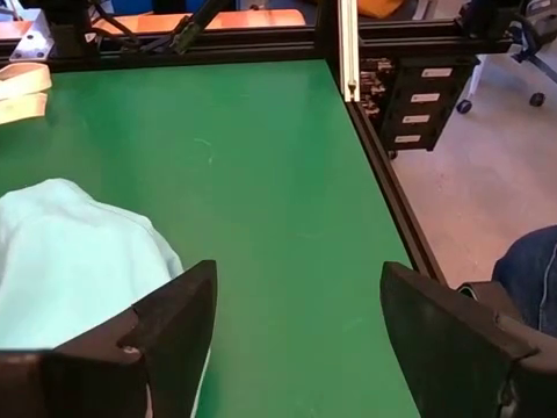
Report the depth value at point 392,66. About 58.9 cm
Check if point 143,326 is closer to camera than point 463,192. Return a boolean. True
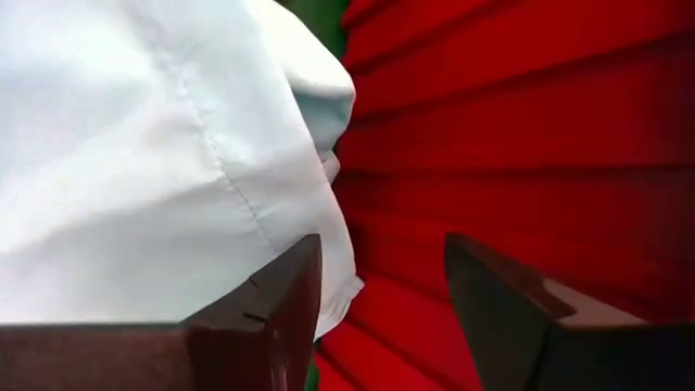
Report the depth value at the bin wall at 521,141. About 11.8 cm
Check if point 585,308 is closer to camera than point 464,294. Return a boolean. True
